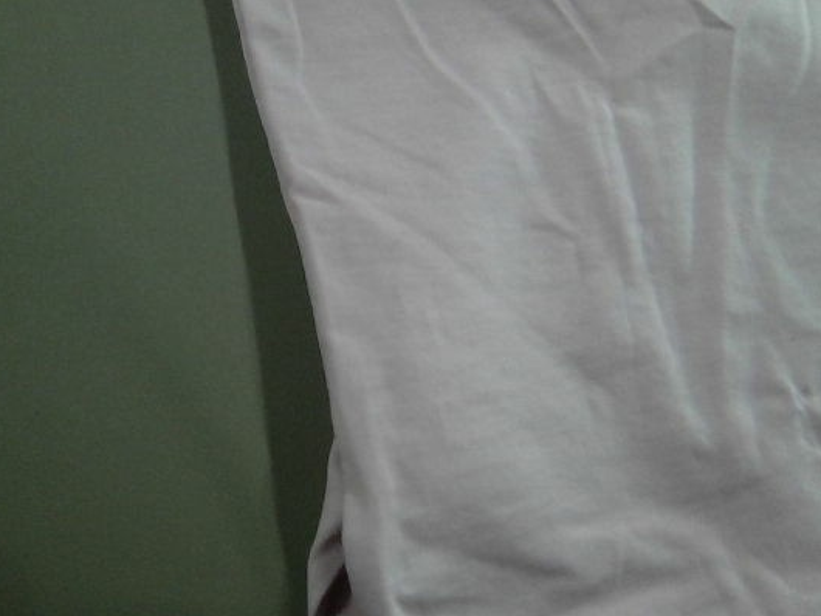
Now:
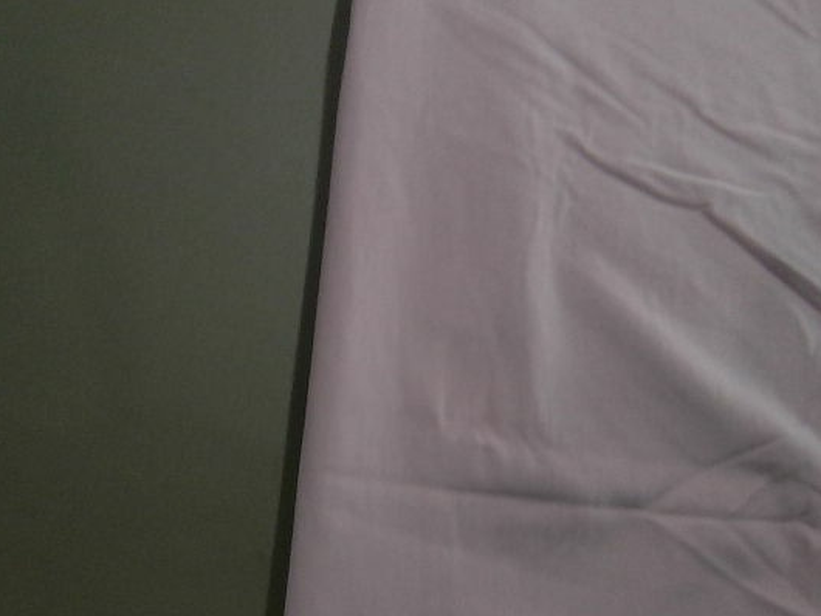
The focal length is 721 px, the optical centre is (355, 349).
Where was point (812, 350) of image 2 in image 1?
out of view
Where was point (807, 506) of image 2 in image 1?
out of view
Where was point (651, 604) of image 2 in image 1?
out of view
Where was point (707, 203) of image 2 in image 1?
out of view
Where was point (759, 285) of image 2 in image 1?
out of view
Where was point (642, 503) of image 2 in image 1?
out of view
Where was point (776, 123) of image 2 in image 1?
out of view
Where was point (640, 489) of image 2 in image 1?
out of view
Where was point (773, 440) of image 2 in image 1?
out of view
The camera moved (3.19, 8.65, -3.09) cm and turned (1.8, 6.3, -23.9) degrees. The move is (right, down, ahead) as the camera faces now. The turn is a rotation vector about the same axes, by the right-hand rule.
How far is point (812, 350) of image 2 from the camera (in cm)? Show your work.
Match in image 1: out of view, so can't triangulate
Estimated depth: about 27.2 cm
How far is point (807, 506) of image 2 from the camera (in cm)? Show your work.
Match in image 1: out of view, so can't triangulate
Estimated depth: about 26.2 cm
